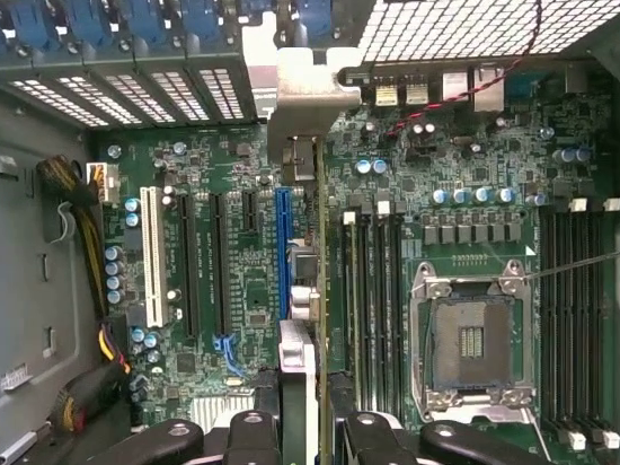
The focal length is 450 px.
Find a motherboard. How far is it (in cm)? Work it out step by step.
Location: (452, 205)
Edge pixels: (106, 258), (612, 274)
Size in pixels = √((612 - 106)² + (274 - 258)²) = 506 px
Real size ≈ 31.6 cm
Distance from the camera = focal length · real size / size in pixels = 450 · 31.6 / 506 = 28.1 cm
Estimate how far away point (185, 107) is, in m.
0.24
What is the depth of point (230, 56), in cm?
17.2
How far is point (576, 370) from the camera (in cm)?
27.5
